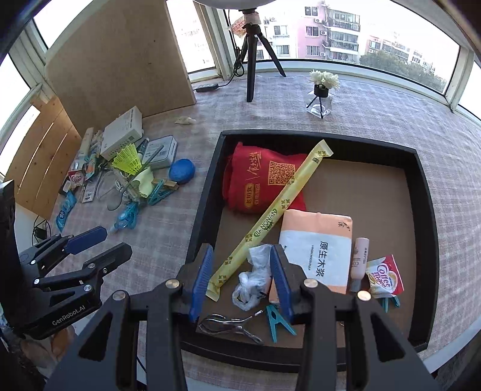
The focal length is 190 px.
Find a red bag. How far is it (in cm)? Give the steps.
Pixel: (256, 174)
Endpoints: (256, 213), (268, 149)
Apparent size = √((268 − 256)² + (213 − 149)²) = 65 px
True size ≈ 9.0 cm
Distance = focal length × true size ÷ apparent size = 190 × 9.0 ÷ 65 = 26.3 cm
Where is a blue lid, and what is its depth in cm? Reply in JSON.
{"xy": [182, 170], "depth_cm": 31.2}
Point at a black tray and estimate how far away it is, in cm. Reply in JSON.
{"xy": [249, 352], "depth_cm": 16.4}
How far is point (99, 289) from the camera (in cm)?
10.0
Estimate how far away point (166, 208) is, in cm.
30.2
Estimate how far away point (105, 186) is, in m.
0.37
